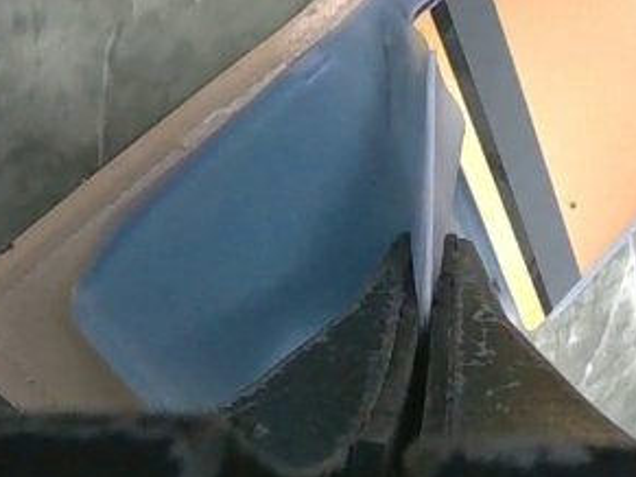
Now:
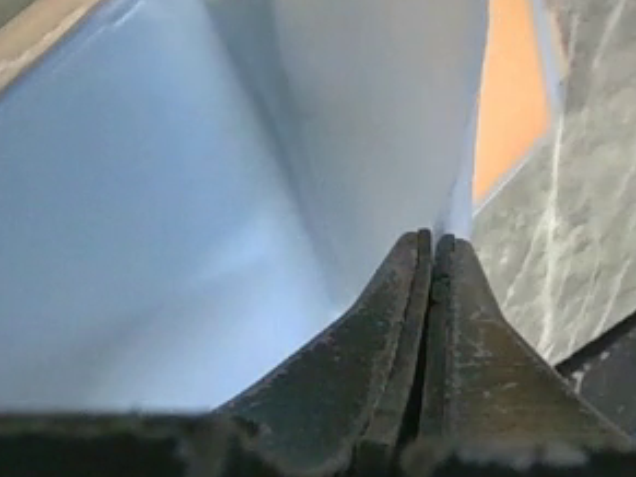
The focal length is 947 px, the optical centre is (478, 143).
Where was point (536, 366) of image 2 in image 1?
on the gripper
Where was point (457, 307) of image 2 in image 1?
on the gripper
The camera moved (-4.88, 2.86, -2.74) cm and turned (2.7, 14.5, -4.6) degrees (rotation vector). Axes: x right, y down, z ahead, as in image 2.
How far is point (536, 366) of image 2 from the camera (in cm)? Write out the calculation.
Same point in image 1: it moves with the camera, so can't triangulate
Depth ≈ 9.2 cm
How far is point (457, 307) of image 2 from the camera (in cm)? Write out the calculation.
Same point in image 1: it moves with the camera, so can't triangulate
Depth ≈ 10.9 cm
